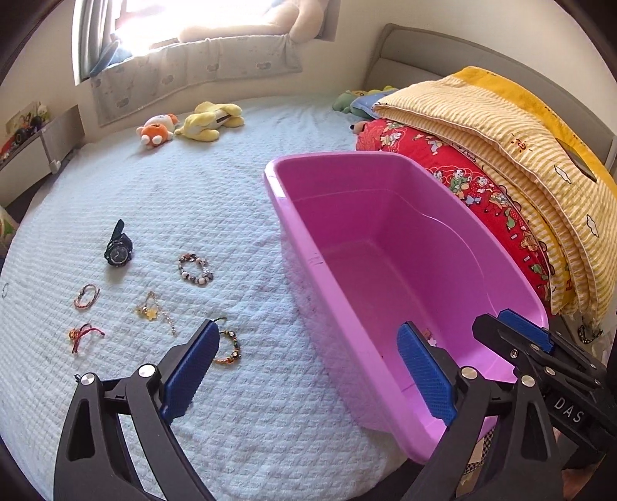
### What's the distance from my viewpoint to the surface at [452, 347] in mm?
322 millimeters

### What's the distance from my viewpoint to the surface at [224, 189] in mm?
530 millimeters

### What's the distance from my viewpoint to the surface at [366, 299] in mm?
383 millimeters

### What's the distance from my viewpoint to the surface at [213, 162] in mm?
608 millimeters

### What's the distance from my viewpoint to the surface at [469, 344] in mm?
288 millimeters

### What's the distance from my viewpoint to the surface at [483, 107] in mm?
298 millimeters

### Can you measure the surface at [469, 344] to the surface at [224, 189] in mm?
597 millimeters

